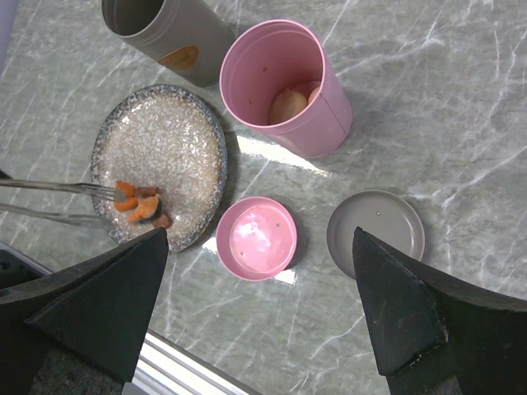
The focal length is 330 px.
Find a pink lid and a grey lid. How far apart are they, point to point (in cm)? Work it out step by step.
Pink lid: pixel (257, 230), depth ≈ 45.3 cm
Grey lid: pixel (380, 211), depth ≈ 39.7 cm
Offset across the image ≈ 15.5 cm
Depth offset = 45.3 - 39.7 = 5.6 cm
Total distance = √(offset across the image² + depth offset²) = √(15.5² + 5.6²) = 16.5 cm
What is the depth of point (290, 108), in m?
0.41
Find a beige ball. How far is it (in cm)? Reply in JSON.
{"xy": [290, 103], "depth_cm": 40.9}
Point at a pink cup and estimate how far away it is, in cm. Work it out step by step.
Pixel: (277, 55)
Opposite edges: (250, 29), (314, 156)
Span in the image = √((314 - 250)² + (156 - 29)²) = 142 px
True span ≈ 16.6 cm
Depth = focal length × true span / span in the image = 330 × 16.6 / 142 = 38.6 cm
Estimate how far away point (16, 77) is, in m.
0.70
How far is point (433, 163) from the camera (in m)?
0.38
